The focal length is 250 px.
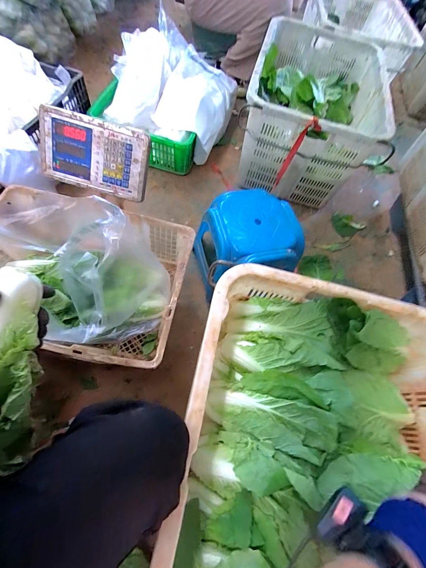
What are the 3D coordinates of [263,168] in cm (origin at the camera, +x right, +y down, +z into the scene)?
(19.2, -43.6, 96.0)

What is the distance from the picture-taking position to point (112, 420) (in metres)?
0.319

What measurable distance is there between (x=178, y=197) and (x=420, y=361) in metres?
0.949

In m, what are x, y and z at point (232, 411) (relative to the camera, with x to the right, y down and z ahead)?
(0.033, 0.220, 0.439)

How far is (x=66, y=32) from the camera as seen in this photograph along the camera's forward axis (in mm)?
1224

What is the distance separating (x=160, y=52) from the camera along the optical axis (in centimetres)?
102.0

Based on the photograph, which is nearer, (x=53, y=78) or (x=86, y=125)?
(x=86, y=125)

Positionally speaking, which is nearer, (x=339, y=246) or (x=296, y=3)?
(x=339, y=246)

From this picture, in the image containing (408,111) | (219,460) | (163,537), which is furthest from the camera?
(408,111)

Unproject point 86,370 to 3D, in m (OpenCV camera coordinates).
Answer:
(-0.327, 0.222, 0.655)

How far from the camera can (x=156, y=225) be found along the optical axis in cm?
64.2

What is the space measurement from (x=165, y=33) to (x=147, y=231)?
1.031m

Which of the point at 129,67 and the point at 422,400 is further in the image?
the point at 129,67

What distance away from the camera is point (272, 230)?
683 millimetres

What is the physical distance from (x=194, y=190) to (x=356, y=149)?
0.600 m

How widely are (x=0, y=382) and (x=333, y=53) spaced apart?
5.219ft

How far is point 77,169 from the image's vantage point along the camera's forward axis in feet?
1.943

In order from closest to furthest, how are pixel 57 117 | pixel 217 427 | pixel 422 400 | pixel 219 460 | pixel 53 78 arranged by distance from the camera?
pixel 219 460, pixel 217 427, pixel 422 400, pixel 57 117, pixel 53 78

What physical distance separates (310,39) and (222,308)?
1.302 m

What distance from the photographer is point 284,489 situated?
37.0 centimetres

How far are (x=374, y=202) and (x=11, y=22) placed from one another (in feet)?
5.646

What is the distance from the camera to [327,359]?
0.470 m

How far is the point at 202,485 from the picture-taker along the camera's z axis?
40.1 centimetres
